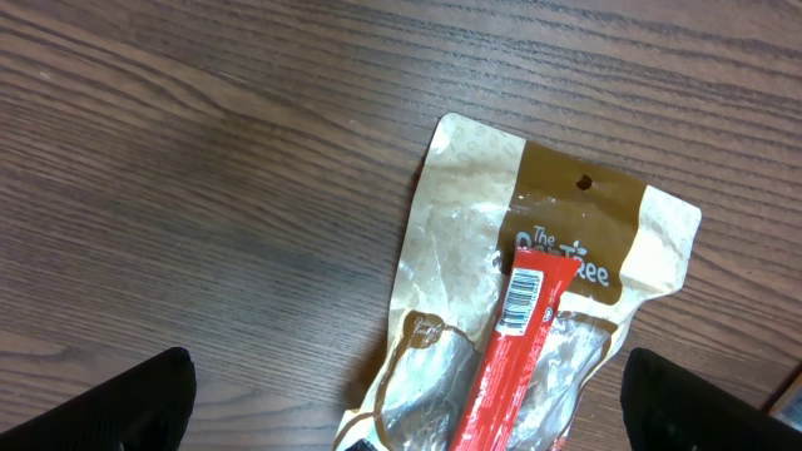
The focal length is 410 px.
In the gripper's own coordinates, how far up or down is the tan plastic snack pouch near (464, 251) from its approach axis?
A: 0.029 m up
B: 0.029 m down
B
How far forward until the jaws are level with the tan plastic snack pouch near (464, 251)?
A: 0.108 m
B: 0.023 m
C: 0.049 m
A
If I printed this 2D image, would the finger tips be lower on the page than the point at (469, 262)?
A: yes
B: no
A
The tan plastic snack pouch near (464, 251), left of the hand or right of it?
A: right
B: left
A
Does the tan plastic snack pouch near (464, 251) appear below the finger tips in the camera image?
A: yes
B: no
B
